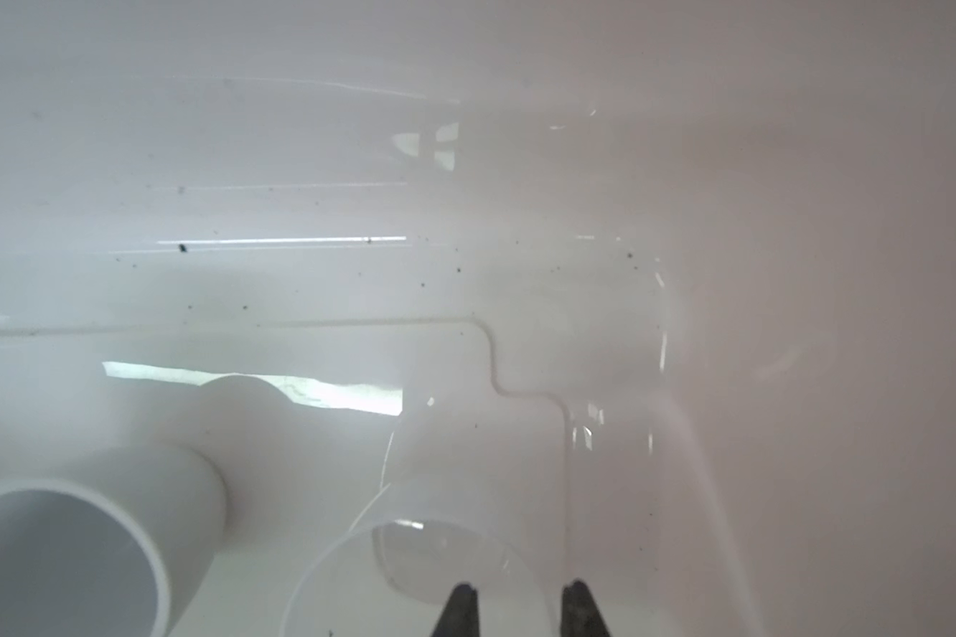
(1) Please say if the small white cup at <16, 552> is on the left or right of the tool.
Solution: left
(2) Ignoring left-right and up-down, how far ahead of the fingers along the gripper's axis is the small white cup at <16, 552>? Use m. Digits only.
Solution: 0.01
